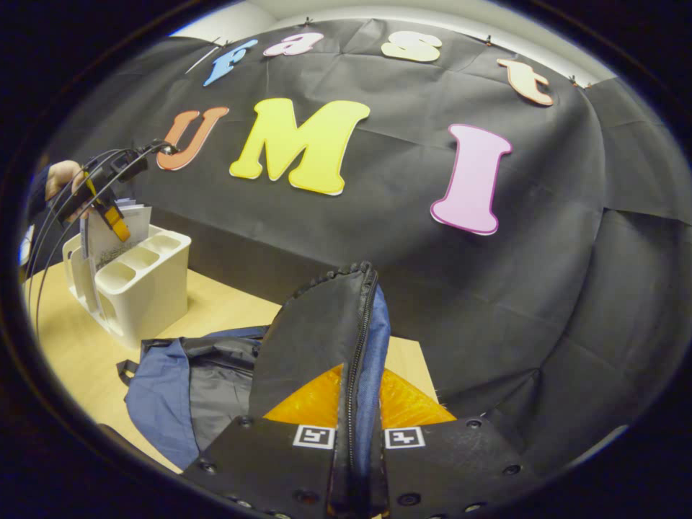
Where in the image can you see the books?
(101, 241)

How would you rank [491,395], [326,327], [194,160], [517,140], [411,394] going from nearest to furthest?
[411,394] → [326,327] → [517,140] → [491,395] → [194,160]

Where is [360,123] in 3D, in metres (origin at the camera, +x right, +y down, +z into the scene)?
(0.033, -0.394, 0.512)

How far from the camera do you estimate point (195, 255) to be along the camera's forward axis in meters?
0.679

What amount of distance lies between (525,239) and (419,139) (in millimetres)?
366

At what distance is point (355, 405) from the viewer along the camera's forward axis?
0.087 metres

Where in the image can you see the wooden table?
(80, 346)

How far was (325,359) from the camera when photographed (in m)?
0.135

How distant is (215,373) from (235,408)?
9.1 centimetres

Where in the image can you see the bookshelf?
[145,288]

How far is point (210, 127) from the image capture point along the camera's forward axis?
23.56 inches

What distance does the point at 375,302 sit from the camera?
0.156 m

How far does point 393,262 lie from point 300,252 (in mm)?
232

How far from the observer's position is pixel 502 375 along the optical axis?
19.94 inches

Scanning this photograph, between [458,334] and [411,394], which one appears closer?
[411,394]

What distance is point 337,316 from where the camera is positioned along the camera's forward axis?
156 millimetres

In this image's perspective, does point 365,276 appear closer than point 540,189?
Yes

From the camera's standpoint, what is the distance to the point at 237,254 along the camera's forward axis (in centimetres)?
63.5

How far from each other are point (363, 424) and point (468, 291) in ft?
1.736

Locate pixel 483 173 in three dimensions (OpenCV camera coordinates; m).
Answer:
(0.299, -0.226, 0.433)
